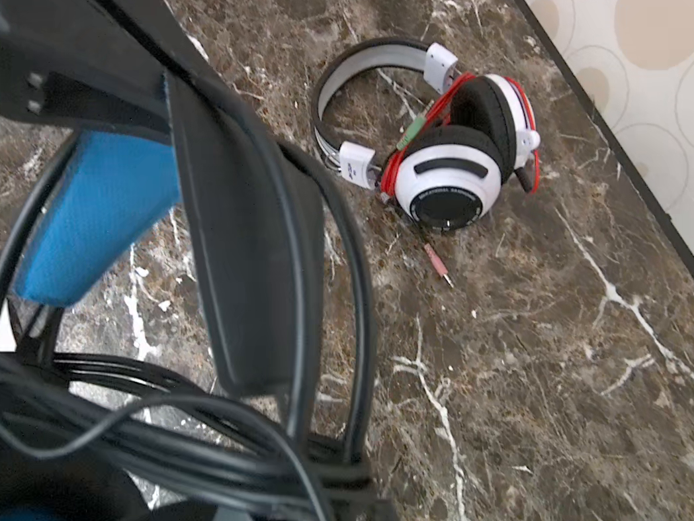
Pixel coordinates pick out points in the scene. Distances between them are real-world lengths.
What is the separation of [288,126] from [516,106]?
23.3 cm

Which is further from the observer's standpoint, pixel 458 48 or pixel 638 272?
pixel 458 48

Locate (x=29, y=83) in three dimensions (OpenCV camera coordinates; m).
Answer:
(-0.092, -0.048, 0.130)

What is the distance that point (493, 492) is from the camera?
384 mm

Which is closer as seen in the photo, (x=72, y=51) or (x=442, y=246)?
(x=72, y=51)

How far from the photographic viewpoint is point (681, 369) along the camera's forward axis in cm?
43.3

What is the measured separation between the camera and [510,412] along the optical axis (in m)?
0.407

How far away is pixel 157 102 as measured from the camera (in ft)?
0.457

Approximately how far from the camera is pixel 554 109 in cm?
52.5

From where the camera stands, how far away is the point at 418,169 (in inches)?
15.39

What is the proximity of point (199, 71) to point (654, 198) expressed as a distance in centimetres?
54.3

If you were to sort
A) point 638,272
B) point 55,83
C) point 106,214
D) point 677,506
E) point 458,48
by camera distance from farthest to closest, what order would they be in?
point 458,48 > point 638,272 > point 677,506 > point 106,214 > point 55,83

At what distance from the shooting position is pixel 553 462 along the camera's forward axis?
0.396 metres

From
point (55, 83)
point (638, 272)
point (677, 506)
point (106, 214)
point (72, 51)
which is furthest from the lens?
point (638, 272)

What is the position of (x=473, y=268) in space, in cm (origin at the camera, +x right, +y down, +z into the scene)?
(12.9, 0.8, 45.2)

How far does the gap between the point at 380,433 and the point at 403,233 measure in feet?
0.604

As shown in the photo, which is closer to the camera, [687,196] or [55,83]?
[55,83]

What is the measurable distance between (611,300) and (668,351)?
6.9 cm

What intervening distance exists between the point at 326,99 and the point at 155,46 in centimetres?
37.1

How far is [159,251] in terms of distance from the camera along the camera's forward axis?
1.418 ft

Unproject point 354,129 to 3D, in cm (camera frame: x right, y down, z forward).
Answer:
(0.8, -13.5, 49.5)

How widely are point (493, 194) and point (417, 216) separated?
2.76 inches

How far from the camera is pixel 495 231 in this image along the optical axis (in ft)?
1.532
